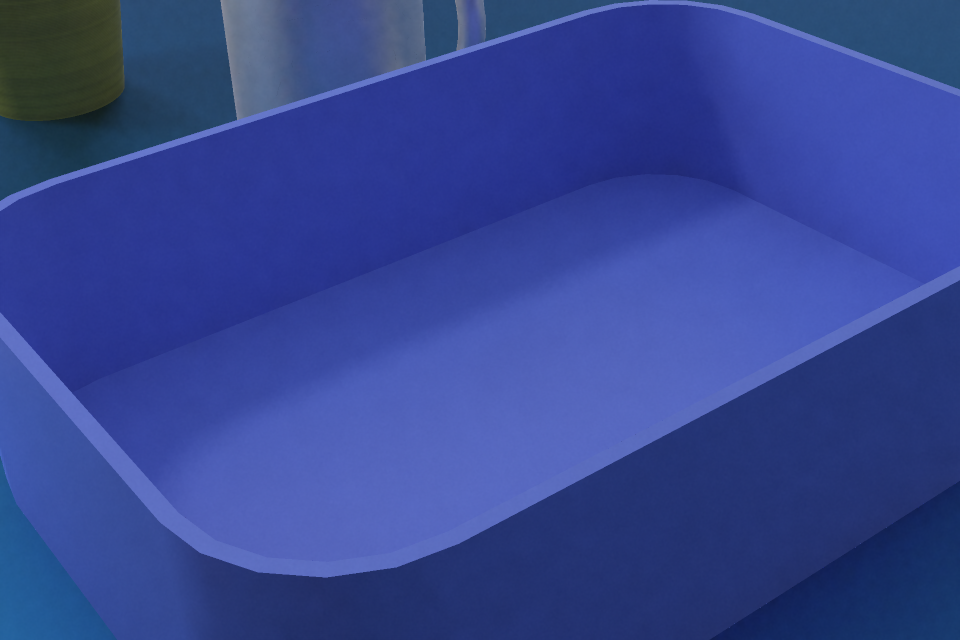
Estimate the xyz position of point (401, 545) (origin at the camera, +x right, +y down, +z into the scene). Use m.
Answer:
(-0.020, 0.057, 0.356)

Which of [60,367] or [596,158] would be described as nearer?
[60,367]

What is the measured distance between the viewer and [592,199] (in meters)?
0.507

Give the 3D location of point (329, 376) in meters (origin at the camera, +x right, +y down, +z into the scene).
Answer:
(-0.045, 0.017, 0.420)

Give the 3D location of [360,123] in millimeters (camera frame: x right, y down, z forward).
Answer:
(-37, -61, 442)

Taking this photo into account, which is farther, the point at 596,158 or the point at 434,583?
the point at 596,158

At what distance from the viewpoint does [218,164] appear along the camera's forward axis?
0.417 metres

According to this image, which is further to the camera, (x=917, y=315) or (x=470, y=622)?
(x=917, y=315)

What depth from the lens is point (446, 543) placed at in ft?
0.851

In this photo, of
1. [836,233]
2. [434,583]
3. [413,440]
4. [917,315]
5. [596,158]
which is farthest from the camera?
[596,158]

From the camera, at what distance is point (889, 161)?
44.6cm

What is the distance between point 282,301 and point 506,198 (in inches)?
3.57

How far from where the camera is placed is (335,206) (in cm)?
45.0

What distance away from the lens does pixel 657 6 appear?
48.7 centimetres

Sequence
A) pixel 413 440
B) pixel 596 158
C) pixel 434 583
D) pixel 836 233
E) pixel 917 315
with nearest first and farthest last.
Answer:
pixel 434 583 < pixel 917 315 < pixel 413 440 < pixel 836 233 < pixel 596 158

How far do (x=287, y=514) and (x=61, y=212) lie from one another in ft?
0.350

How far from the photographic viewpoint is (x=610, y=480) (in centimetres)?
27.9

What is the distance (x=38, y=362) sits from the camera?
0.314 metres

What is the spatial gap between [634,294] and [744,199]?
76 mm

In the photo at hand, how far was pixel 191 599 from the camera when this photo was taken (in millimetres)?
272

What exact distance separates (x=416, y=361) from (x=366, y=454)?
46 mm

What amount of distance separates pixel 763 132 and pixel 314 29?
16.5 centimetres

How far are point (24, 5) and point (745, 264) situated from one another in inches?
11.80
